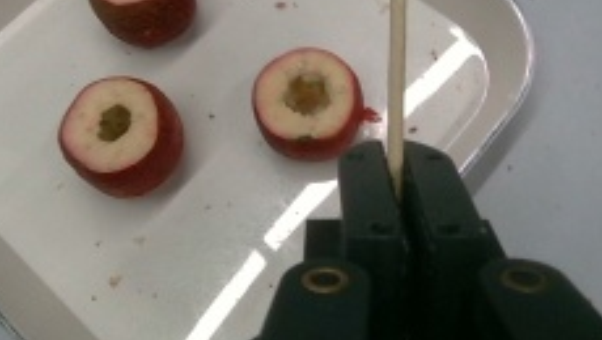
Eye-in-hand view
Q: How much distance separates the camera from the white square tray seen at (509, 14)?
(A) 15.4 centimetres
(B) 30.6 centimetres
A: (A)
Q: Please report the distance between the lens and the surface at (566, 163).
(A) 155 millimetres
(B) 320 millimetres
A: (A)
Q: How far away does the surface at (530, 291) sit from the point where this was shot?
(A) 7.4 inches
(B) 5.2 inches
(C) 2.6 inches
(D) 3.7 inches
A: (C)
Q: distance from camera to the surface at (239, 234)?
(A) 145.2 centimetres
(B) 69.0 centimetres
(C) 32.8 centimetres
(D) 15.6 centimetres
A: (D)
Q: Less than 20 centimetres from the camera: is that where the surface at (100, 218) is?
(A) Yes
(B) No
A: (A)
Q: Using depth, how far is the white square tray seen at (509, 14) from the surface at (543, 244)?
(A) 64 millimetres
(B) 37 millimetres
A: (A)
